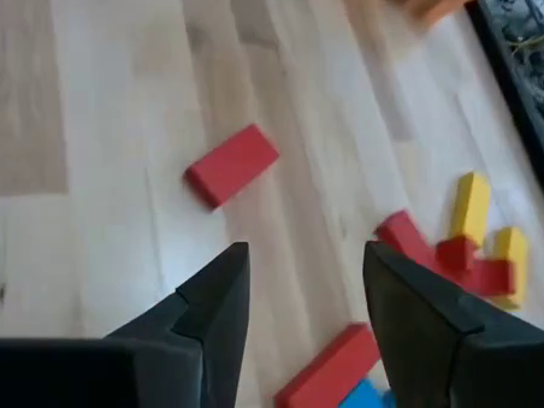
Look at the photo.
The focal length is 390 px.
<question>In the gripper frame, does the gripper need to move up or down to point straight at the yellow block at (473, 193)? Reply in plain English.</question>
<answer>In the tool frame, the vertical direction toward the yellow block at (473, 193) is down.</answer>
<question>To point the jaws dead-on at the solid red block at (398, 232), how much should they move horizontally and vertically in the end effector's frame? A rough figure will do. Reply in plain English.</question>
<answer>To center the solid red block at (398, 232) on the tool axis, the gripper moves 90 millimetres to the right and 77 millimetres down.</answer>
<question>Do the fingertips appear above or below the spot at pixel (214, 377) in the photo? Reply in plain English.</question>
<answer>The fingertips appear above the spot at pixel (214, 377) in the photo.</answer>
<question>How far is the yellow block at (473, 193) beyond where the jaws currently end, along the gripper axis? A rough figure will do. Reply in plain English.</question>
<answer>244 millimetres or so.</answer>
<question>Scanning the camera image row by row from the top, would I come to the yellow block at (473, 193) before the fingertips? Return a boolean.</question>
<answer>True.</answer>
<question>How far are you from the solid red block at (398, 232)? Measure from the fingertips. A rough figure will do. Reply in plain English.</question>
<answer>The solid red block at (398, 232) is 211 millimetres away.</answer>
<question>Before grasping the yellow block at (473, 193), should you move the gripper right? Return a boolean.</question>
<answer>True</answer>
